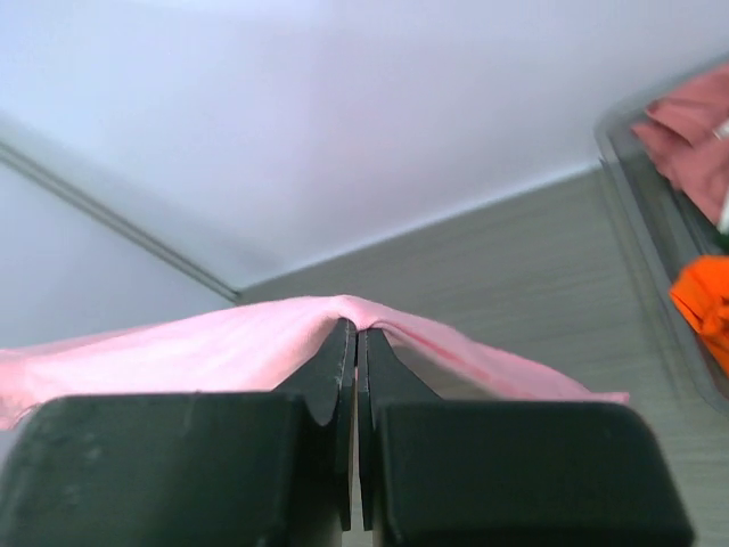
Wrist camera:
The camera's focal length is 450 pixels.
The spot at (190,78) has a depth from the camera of 25 inches.
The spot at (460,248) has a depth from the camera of 29 inches.
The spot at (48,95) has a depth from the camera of 28 inches.
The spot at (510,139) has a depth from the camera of 26 inches.
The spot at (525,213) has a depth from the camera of 28 inches.
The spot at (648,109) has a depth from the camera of 22 inches.
